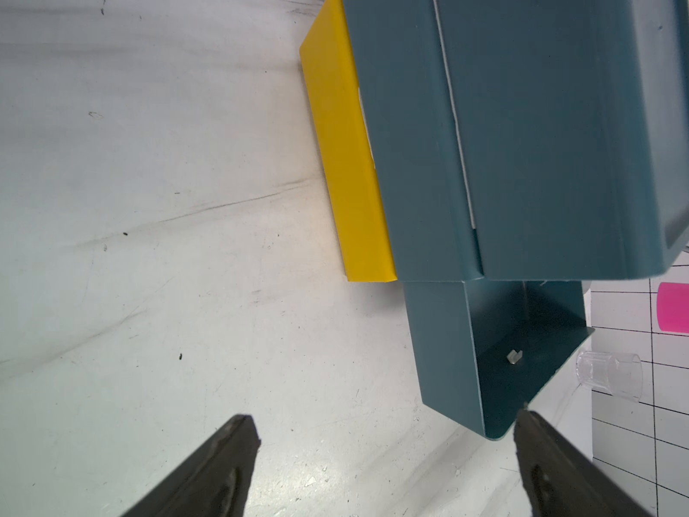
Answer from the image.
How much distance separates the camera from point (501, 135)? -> Around 0.129 m.
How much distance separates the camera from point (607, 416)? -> Around 0.595 m.
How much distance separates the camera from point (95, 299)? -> Around 0.193 m.
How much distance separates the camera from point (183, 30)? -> Around 0.226 m.
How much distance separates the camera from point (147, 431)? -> Around 0.202 m.
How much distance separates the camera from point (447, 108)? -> Around 0.150 m.
